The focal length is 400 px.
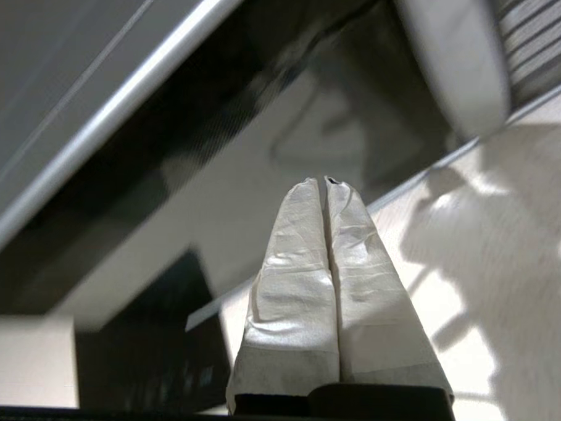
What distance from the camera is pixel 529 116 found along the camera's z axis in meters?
0.330

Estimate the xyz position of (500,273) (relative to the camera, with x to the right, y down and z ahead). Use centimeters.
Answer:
(17.9, 5.1, 32.0)

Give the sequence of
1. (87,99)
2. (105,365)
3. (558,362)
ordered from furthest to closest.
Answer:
(105,365), (558,362), (87,99)

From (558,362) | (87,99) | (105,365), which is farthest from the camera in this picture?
(105,365)

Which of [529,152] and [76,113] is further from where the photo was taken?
[529,152]

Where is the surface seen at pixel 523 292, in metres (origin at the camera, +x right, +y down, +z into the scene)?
(0.191, 0.064, 0.308)

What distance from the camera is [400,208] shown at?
0.378m

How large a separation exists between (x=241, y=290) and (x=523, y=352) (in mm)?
281

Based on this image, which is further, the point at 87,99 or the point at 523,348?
the point at 523,348

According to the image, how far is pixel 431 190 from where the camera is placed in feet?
1.196

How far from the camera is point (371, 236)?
3.77 inches

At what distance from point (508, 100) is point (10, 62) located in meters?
0.318

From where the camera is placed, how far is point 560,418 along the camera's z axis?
284mm

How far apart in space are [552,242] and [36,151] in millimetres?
355

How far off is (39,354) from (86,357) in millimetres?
152

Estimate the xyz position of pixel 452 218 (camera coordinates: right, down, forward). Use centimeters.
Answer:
(15.2, 0.7, 35.0)

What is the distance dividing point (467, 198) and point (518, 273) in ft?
0.241

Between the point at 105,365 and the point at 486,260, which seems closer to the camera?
the point at 486,260

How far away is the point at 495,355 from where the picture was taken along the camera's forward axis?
0.311 meters

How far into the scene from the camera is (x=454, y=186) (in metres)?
0.354

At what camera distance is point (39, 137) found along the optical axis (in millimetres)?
201

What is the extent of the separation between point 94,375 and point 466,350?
0.523 m

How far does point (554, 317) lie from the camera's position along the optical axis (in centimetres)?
29.4
